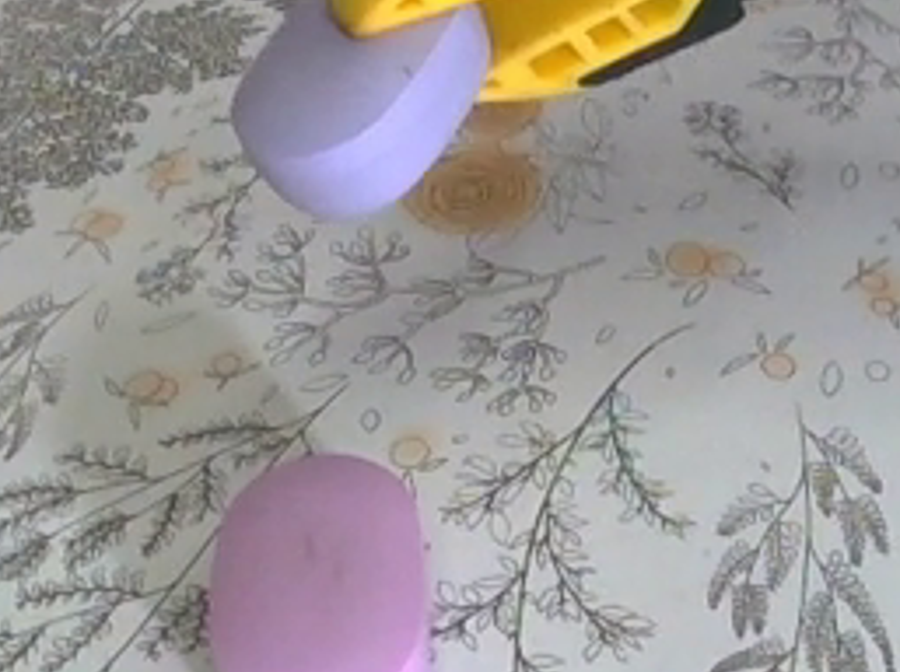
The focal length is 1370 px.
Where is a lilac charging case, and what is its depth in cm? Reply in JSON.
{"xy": [320, 600], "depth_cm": 24.7}
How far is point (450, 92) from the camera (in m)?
0.27
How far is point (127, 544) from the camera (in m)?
0.29
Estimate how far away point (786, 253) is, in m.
0.35
